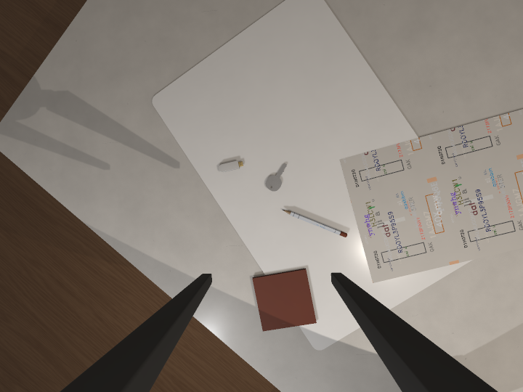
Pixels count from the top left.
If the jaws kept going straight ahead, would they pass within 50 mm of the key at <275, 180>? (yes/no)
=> No
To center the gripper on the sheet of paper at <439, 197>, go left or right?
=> Right
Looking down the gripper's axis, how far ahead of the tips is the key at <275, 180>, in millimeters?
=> 198 mm
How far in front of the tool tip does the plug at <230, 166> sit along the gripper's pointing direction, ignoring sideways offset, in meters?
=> 0.198 m
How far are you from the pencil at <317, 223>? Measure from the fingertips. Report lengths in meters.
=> 0.207 m
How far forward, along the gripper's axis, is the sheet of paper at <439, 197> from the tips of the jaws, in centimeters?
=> 19.5 cm
